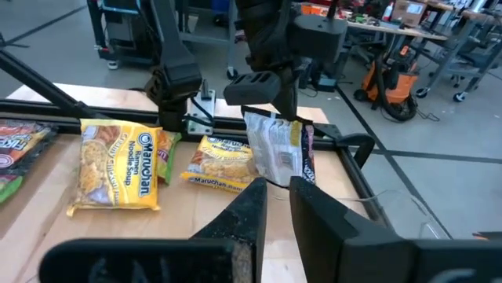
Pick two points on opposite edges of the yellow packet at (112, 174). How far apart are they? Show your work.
Physical size ≈ 13.7 cm
Endpoints: (112, 207), (113, 120)
Apparent size = √((113 − 112)² + (207 − 120)²) = 87 px
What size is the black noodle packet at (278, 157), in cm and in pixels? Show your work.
Physical size ≈ 10.6 cm
Endpoints: (277, 114), (279, 185)
Apparent size = √((279 − 277)² + (185 − 114)²) = 71 px
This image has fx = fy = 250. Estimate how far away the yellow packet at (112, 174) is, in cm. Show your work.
Distance = focal length × physical size ÷ apparent size = 250 × 13.7 ÷ 87 = 39.4 cm
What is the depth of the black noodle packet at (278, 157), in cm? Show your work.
Distance = focal length × physical size ÷ apparent size = 250 × 10.6 ÷ 71 = 37.3 cm
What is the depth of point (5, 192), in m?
0.346
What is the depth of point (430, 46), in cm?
323.9
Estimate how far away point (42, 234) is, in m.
0.328
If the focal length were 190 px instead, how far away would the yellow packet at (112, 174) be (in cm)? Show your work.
Distance = focal length × physical size ÷ apparent size = 190 × 13.7 ÷ 87 = 29.9 cm
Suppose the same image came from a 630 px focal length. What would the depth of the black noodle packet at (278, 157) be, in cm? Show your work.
Distance = focal length × physical size ÷ apparent size = 630 × 10.6 ÷ 71 = 94.1 cm
